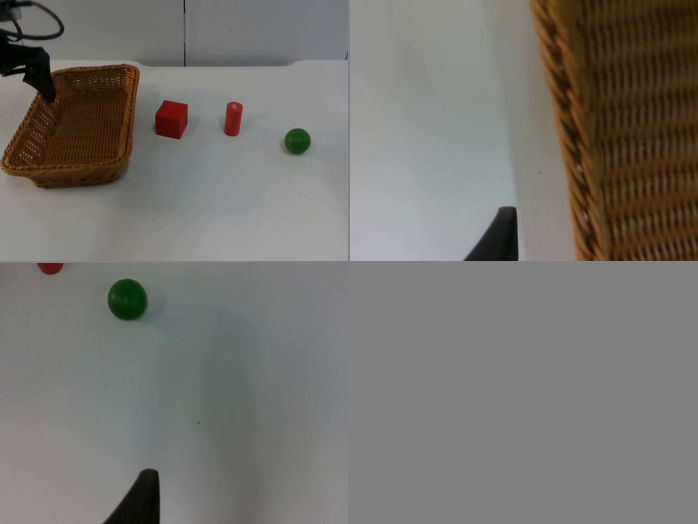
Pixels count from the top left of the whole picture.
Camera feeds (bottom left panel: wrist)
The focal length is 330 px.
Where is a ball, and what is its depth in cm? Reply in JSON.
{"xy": [127, 299], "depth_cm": 35.0}
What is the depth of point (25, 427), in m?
0.357
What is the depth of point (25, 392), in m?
0.367
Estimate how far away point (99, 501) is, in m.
0.335
